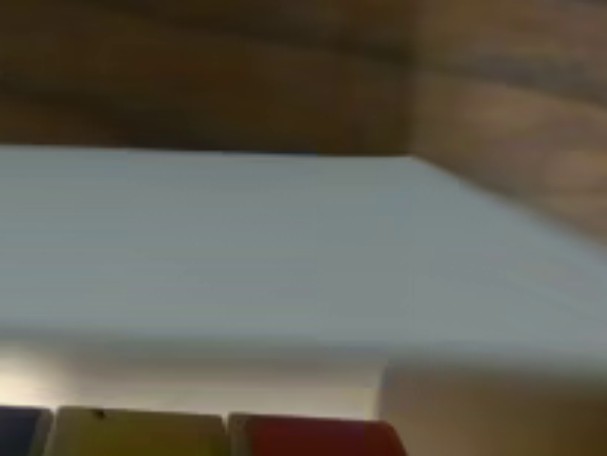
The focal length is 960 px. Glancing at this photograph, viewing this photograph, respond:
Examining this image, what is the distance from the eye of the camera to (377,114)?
0.163 meters

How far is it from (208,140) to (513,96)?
0.162 feet

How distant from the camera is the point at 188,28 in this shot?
0.511 ft

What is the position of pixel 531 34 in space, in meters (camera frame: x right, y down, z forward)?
(0.035, -0.030, 0.164)

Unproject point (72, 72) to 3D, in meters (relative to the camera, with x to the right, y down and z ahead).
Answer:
(-0.038, -0.025, 0.154)

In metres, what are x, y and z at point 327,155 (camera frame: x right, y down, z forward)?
(0.003, -0.012, 0.163)

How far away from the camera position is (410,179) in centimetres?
15.2

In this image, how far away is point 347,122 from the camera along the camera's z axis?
16.2 cm

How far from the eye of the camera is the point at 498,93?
0.542 feet

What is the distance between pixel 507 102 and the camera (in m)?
0.166

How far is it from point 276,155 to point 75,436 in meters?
0.078

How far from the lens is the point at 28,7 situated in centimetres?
15.1

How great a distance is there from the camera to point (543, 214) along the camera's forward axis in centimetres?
17.0

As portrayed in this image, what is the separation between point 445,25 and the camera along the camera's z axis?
0.531 ft
